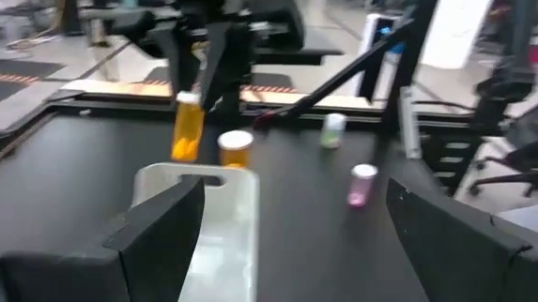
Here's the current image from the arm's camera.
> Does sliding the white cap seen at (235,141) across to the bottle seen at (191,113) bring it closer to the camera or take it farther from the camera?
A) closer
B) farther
A
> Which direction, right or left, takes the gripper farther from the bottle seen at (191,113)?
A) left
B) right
B
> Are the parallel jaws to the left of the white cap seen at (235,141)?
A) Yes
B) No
B
